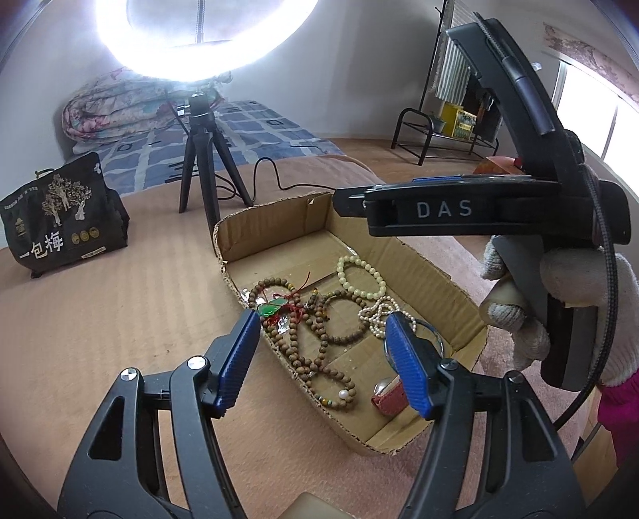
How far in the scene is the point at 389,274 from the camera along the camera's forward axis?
284mm

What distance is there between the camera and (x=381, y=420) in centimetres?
16.9

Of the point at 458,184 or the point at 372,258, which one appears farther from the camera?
the point at 372,258

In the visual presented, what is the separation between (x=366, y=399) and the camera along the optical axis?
183 mm

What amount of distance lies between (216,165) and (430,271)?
0.493 m

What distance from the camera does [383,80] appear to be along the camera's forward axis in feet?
5.191

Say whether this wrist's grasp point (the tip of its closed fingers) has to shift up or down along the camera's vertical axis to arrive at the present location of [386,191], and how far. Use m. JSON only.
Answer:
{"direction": "up", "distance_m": 0.057}

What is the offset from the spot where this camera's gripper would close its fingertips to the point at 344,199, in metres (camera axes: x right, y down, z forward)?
(0.015, -0.067, 0.017)

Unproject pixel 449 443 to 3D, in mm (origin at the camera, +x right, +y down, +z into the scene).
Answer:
(33, 49, 42)

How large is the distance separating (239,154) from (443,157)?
202.3 centimetres

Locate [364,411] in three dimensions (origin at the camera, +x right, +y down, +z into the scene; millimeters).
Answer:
(38, 135, 175)

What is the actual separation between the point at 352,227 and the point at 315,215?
0.171ft

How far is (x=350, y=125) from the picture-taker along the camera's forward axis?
176.9 cm

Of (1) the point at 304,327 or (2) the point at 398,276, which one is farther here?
(2) the point at 398,276

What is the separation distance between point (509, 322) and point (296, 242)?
0.265m

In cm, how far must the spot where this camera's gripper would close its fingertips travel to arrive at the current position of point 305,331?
11.0

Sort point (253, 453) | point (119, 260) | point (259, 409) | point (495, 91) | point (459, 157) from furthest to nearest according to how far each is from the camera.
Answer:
point (459, 157)
point (119, 260)
point (259, 409)
point (253, 453)
point (495, 91)

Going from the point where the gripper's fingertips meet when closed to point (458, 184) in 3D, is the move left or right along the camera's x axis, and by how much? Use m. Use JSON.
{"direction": "right", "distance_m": 0.047}

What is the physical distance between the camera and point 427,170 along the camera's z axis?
5.236ft

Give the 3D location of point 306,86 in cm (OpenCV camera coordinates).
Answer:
(-9.3, -112.8, 140.3)

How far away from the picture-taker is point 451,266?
34.3 cm

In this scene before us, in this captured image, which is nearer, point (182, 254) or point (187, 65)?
point (187, 65)

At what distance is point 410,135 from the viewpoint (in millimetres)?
2012

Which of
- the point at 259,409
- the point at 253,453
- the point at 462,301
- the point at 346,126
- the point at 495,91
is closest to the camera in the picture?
the point at 495,91

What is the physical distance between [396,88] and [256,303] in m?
2.146

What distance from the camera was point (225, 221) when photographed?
0.245 metres

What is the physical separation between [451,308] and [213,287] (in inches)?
10.28
